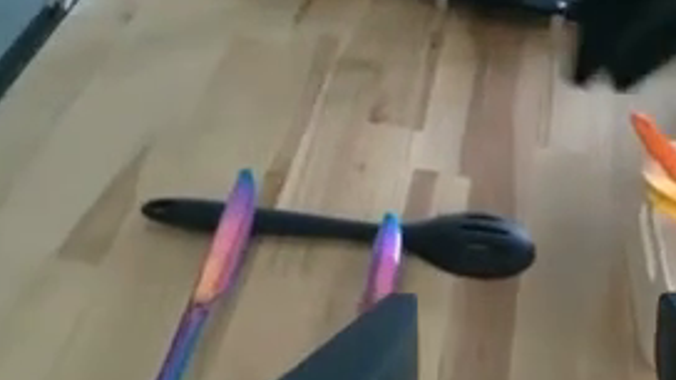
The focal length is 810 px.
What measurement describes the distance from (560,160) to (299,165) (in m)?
0.201

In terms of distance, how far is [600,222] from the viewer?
0.571 m

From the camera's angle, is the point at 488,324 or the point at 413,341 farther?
the point at 488,324

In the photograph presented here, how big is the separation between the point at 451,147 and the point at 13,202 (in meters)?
0.309

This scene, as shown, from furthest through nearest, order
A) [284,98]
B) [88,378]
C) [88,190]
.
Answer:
[284,98], [88,190], [88,378]

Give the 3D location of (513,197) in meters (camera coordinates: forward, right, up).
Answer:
(0.588, 0.131, -0.005)

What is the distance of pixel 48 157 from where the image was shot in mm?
615

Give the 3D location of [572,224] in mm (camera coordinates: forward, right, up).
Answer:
(569, 172, -25)

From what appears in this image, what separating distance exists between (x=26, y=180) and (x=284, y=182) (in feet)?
0.579

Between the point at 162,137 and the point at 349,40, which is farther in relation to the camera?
the point at 349,40

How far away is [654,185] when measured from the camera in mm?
478

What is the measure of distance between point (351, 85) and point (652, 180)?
0.273m

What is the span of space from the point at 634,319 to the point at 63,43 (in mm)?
502

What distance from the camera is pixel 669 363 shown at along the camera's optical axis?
9.5 centimetres

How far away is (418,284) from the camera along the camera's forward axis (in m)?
0.538

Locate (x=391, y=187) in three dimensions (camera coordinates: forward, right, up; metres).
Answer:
(0.594, 0.041, 0.002)

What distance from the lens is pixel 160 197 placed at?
1.933 feet

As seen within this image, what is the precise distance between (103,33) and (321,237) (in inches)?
11.18

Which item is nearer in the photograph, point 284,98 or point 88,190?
point 88,190

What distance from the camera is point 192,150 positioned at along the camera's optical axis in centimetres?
61.9

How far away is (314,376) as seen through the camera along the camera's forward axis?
0.259ft

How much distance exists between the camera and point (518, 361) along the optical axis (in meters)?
0.497

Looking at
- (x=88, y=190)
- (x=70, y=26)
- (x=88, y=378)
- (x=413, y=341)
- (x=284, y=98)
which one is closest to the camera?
(x=413, y=341)
